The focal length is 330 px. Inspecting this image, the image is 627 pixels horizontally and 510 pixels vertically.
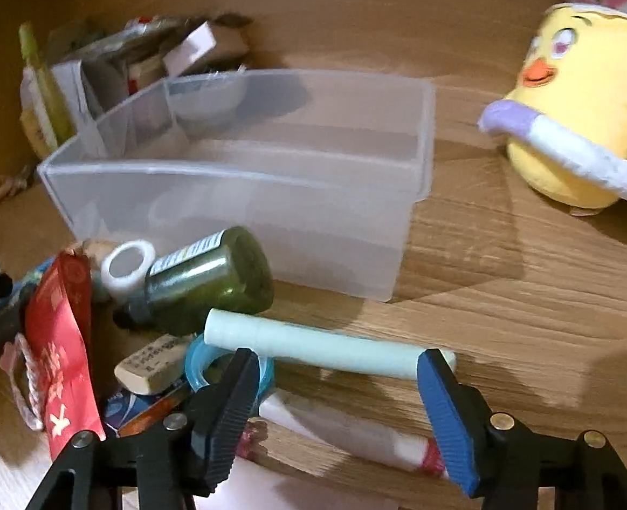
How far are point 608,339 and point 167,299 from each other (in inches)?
9.65

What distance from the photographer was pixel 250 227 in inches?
6.36

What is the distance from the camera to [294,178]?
0.13 m

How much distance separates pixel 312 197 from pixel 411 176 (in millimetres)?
150

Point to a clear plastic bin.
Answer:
(245, 175)

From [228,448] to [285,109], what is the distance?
264 mm

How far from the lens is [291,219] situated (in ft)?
0.48

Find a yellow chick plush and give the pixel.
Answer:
(596,116)

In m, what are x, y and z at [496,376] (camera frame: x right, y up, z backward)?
(0.088, -0.058, -0.136)

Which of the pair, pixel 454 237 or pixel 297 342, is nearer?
pixel 297 342

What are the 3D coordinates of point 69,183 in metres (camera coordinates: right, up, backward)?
(-0.168, 0.051, -0.180)

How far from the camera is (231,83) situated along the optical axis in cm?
26.5

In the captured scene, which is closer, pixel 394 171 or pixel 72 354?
pixel 72 354

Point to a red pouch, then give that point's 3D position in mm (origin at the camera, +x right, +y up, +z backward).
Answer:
(62, 348), at (-129, -45, -129)

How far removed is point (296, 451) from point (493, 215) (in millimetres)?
203

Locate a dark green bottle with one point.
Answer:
(207,278)

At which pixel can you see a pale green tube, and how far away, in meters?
[321, 342], 0.130 meters

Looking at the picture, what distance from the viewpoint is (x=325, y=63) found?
1.109 feet

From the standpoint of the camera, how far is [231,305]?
5.50 inches

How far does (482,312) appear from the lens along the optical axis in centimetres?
16.2

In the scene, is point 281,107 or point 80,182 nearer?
point 80,182

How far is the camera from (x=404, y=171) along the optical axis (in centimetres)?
26.0
